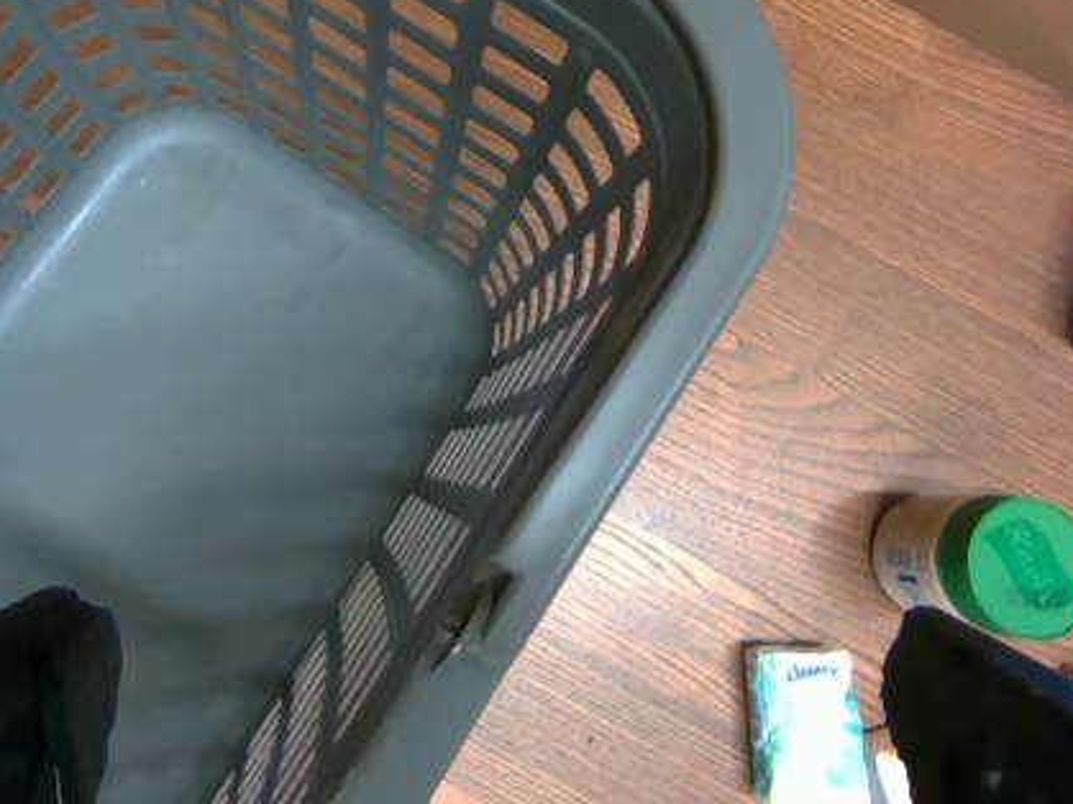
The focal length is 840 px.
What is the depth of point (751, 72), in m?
0.192
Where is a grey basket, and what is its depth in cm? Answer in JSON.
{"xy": [229, 193], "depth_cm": 43.6}
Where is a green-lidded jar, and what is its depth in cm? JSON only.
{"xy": [982, 556], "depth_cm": 38.3}
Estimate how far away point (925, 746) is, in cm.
8.8
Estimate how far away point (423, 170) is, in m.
0.363
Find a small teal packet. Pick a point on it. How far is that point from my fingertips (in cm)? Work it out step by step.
Where the fingertips would meet: pixel (483, 638), depth: about 9.5 cm
Small teal packet: pixel (800, 679), depth: about 42.0 cm
Forward = object depth - fingertip depth = 42.0 - 9.5 = 32.5 cm
Right of the fingertips: about 15.7 cm
Down from the fingertips: about 13.6 cm
Straight-line distance = sqrt(forward^2 + right^2 + down^2) = sqrt(32.5^2 + 15.7^2 + 13.6^2) = 38.6 cm
